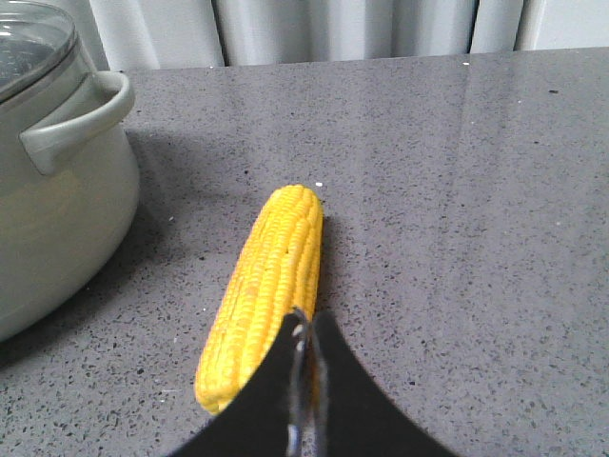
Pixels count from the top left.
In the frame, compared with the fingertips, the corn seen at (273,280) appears higher.
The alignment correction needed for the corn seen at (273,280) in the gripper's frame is 0.7 inches to the left and 1.8 inches down.
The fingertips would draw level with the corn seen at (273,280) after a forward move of 4.7 inches.
